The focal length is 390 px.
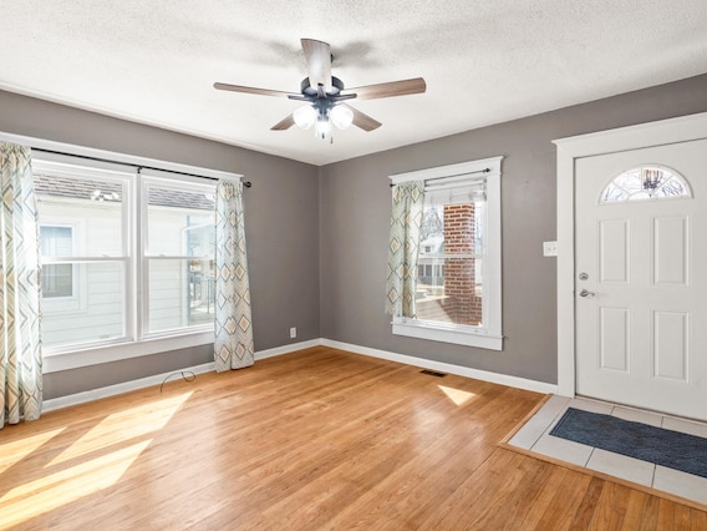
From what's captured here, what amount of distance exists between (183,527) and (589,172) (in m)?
3.77

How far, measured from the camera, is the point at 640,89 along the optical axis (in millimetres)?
3037

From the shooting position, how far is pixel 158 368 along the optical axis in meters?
3.97

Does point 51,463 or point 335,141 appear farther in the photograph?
point 335,141

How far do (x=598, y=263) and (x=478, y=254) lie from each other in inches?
43.2

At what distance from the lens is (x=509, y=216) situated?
3778mm

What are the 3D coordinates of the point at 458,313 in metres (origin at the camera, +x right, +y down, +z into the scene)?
(1.15, 0.52, 4.21)

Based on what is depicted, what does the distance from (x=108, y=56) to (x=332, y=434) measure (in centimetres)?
298

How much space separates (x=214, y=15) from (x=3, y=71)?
71.9 inches

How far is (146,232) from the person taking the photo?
12.7 feet

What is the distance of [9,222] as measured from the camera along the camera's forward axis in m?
3.01

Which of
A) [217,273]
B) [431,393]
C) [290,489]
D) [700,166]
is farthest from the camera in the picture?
[217,273]

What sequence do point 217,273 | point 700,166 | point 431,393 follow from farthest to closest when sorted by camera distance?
point 217,273
point 431,393
point 700,166

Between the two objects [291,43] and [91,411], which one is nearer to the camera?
[291,43]

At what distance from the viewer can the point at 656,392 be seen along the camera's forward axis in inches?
118

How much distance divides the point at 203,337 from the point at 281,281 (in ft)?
3.96

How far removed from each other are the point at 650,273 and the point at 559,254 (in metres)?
0.67

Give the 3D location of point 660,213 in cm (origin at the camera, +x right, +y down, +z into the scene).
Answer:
(238, -40, 296)

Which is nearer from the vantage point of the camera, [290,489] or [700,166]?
[290,489]

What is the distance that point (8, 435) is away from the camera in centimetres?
283

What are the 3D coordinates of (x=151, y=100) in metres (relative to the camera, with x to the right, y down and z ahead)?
(-1.69, -1.38, 3.27)

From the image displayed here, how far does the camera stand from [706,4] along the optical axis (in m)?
2.04

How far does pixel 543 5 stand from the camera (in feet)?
6.73
